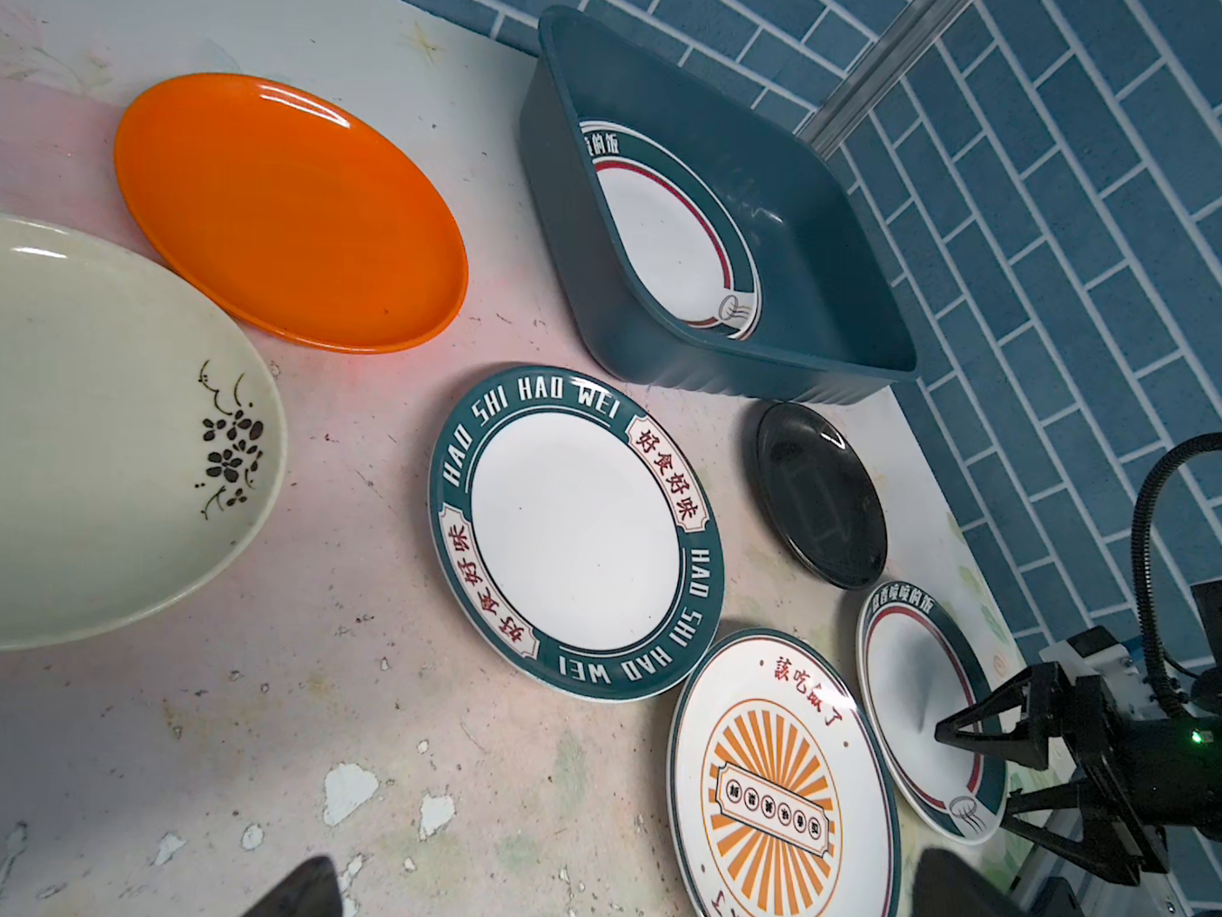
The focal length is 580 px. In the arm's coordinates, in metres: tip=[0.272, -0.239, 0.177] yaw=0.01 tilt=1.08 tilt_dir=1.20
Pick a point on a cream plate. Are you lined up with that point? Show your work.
Cream plate: pixel (63, 478)
Spot straight below the gripper: (357, 885)
Error right in the picture: about -0.124 m
Error up in the picture: about 0.119 m
Picture right, in the arm's axes = (cos(yaw), sin(yaw)) = (cos(0.01), sin(0.01)) = (1.000, 0.010)
Picture up, in the arm's axes = (-sin(yaw), cos(yaw)) = (-0.010, 1.000)
Move = error right * picture right + error up * picture up = -0.124 * (1.000, 0.010) + 0.119 * (-0.010, 1.000) = (-0.125, 0.118) m
New position = tip + move = (0.272, -0.239) + (-0.125, 0.118) = (0.147, -0.121) m
Length of the move = sqrt((-0.125)^2 + 0.118^2) = 0.172 m
Lined up (within 0.02 m)? 0.172 >= 0.02, so no
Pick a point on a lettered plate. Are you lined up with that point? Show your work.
Lettered plate: pixel (574, 525)
Spot straight below the gripper: (357, 885)
Error right in the picture: about 0.080 m
Error up in the picture: about 0.162 m
Picture right, in the arm's axes = (cos(yaw), sin(yaw)) = (cos(0.01), sin(0.01)) = (1.000, 0.010)
Picture up, in the arm's axes = (-sin(yaw), cos(yaw)) = (-0.010, 1.000)
Move = error right * picture right + error up * picture up = 0.080 * (1.000, 0.010) + 0.162 * (-0.010, 1.000) = (0.078, 0.163) m
New position = tip + move = (0.272, -0.239) + (0.078, 0.163) = (0.350, -0.076) m
Length of the move = sqrt(0.078^2 + 0.163^2) = 0.181 m
Lined up (within 0.02 m)? 0.181 >= 0.02, so no
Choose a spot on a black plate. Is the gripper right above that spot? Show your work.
Black plate: pixel (817, 493)
Spot straight below the gripper: (357, 885)
Error right in the picture: about 0.297 m
Error up in the picture: about 0.253 m
Picture right, in the arm's axes = (cos(yaw), sin(yaw)) = (cos(0.01), sin(0.01)) = (1.000, 0.010)
Picture up, in the arm's axes = (-sin(yaw), cos(yaw)) = (-0.010, 1.000)
Move = error right * picture right + error up * picture up = 0.297 * (1.000, 0.010) + 0.253 * (-0.010, 1.000) = (0.294, 0.256) m
New position = tip + move = (0.272, -0.239) + (0.294, 0.256) = (0.566, 0.017) m
Length of the move = sqrt(0.294^2 + 0.256^2) = 0.390 m
Lined up (within 0.02 m)? 0.390 >= 0.02, so no
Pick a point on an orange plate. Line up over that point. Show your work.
Orange plate: pixel (278, 202)
Spot straight below the gripper: (357, 885)
Error right in the picture: about -0.096 m
Error up in the picture: about 0.279 m
Picture right, in the arm's axes = (cos(yaw), sin(yaw)) = (cos(0.01), sin(0.01)) = (1.000, 0.010)
Picture up, in the arm's axes = (-sin(yaw), cos(yaw)) = (-0.010, 1.000)
Move = error right * picture right + error up * picture up = -0.096 * (1.000, 0.010) + 0.279 * (-0.010, 1.000) = (-0.099, 0.278) m
New position = tip + move = (0.272, -0.239) + (-0.099, 0.278) = (0.173, 0.039) m
Length of the move = sqrt((-0.099)^2 + 0.278^2) = 0.295 m
Lined up before the move (within 0.02 m)? 0.295 >= 0.02, so no
